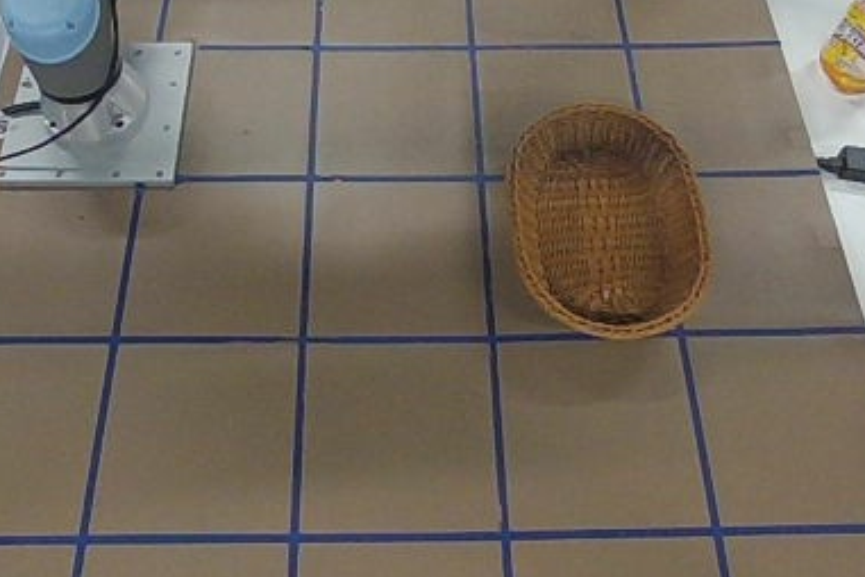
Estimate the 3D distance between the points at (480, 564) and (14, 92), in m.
0.930
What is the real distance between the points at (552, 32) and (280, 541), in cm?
84.0
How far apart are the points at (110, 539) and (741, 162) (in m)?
0.958
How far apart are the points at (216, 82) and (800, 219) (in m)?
0.856
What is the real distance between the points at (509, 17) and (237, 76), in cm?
43.9
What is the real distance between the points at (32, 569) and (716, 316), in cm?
86.8
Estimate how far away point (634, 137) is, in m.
1.156
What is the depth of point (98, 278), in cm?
111.1
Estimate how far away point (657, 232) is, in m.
1.113
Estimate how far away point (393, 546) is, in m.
0.940
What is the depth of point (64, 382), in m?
1.036
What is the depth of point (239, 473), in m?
0.981
